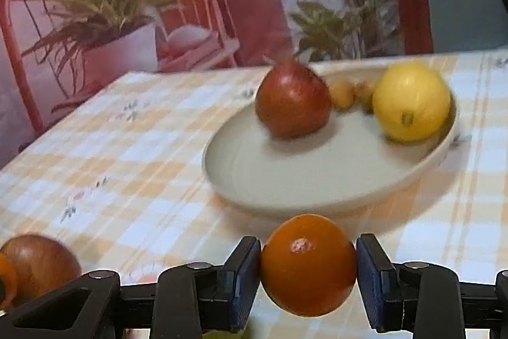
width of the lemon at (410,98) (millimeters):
54
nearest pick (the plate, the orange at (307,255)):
orange
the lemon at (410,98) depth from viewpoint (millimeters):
294
